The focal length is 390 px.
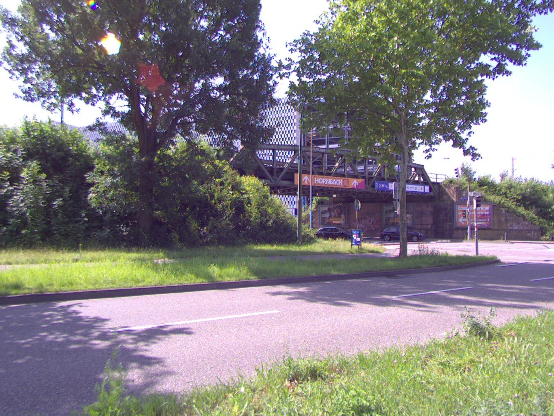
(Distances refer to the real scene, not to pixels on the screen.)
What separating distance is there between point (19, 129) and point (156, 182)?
345 inches

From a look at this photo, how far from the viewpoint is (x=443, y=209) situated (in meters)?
47.4

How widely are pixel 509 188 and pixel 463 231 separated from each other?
7.58 metres

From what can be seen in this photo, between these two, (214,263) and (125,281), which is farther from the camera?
(214,263)

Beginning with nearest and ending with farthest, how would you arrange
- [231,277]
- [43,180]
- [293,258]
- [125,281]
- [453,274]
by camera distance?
[125,281] < [231,277] < [453,274] < [293,258] < [43,180]

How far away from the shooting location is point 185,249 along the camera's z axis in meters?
19.2

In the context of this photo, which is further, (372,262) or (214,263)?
(372,262)

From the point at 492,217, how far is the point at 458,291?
4175 cm

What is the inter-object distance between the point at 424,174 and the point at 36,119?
134ft

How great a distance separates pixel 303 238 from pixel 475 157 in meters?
11.1

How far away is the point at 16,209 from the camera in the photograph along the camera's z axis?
19.5 meters

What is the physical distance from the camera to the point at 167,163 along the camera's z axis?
2108 cm

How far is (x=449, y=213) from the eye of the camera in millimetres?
47209

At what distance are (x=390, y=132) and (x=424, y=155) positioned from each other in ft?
8.54

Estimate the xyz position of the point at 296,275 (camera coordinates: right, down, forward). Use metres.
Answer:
(0.54, 1.85, 11.04)

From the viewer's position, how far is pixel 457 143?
1863cm

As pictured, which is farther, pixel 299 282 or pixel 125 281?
pixel 299 282

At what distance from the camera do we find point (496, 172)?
51.7m

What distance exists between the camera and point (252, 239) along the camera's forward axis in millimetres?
24288

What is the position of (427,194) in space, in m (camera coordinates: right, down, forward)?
(18.76, -1.55, 49.51)

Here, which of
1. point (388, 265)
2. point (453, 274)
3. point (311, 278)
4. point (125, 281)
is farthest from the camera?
point (388, 265)

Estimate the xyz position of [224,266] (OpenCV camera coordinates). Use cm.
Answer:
(-147, 158, 1075)

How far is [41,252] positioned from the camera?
15061mm
